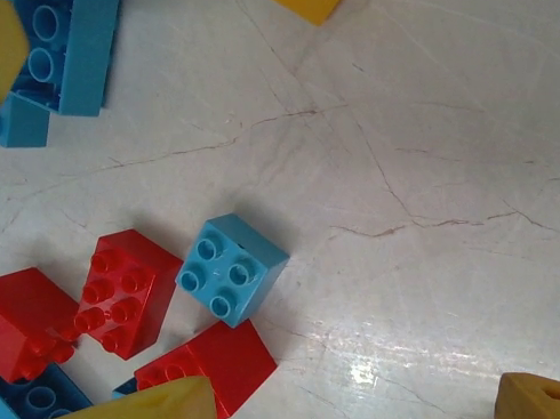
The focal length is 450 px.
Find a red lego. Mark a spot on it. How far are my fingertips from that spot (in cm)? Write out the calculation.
Where the fingertips would meet: pixel (353, 400), depth ≈ 9.3 cm
Red lego: pixel (126, 292), depth ≈ 18.7 cm
Ahead = object depth − fingertip depth = 18.7 − 9.3 = 9.4 cm
Right of the fingertips ≈ -9.4 cm
Down from the fingertips ≈ -0.9 cm
Distance = √(ahead² + right² + down²) = √(9.4² + (-9.4)² + (-0.9)²) = 13.3 cm
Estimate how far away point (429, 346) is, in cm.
17.4
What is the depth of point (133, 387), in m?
0.19
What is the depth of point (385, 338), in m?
0.18
